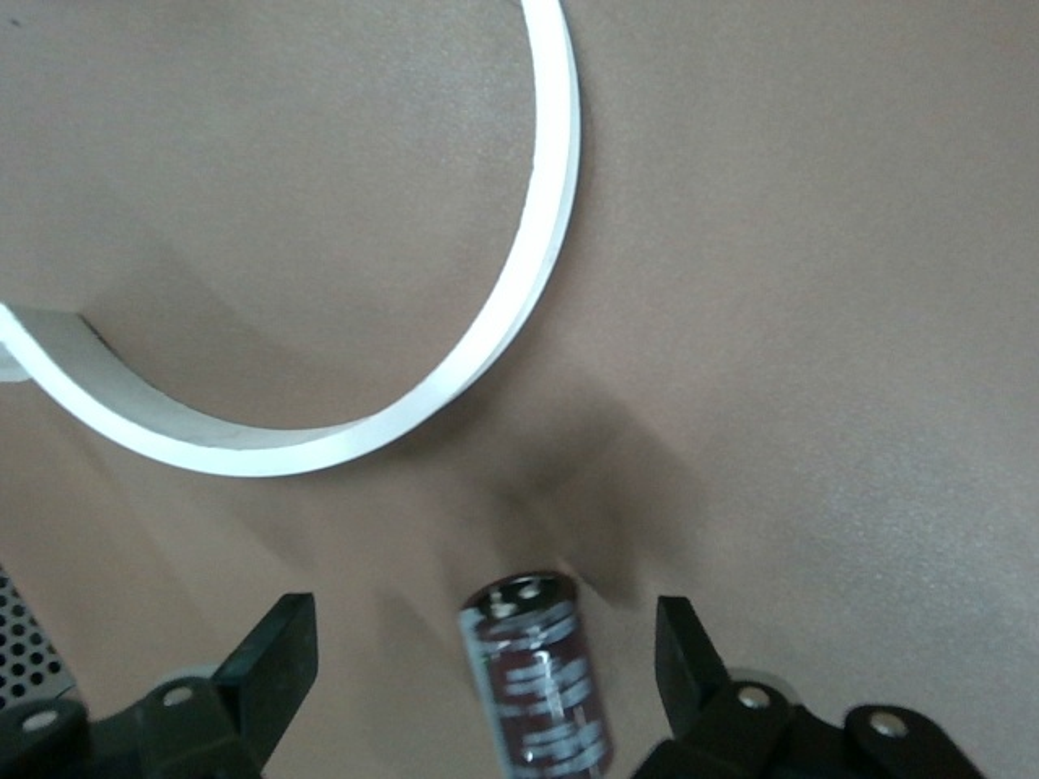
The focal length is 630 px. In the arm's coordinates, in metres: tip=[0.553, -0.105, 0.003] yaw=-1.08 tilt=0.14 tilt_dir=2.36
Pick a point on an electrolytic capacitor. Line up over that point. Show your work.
Electrolytic capacitor: pixel (541, 680)
Where the gripper would land: (485, 634)
Gap right in the image ≈ 0.017 m
Gap up in the image ≈ -0.001 m
Image right, in the arm's axes = (cos(yaw), sin(yaw)) = (cos(-1.08), sin(-1.08)) = (0.471, -0.882)
Image up, in the arm's axes = (-sin(yaw), cos(yaw)) = (0.882, 0.471)
Move = gap right * image right + gap up * image up = 0.017 * (0.471, -0.882) + (-0.001) * (0.882, 0.471) = (0.007, -0.015) m
Goal = tip + move = (0.553, -0.105) + (0.007, -0.015) = (0.560, -0.120) m
Length of the move = sqrt(0.007^2 + (-0.015)^2) = 0.017 m
Lined up to begin with (within 0.02 m)? 0.017 < 0.02, so yes
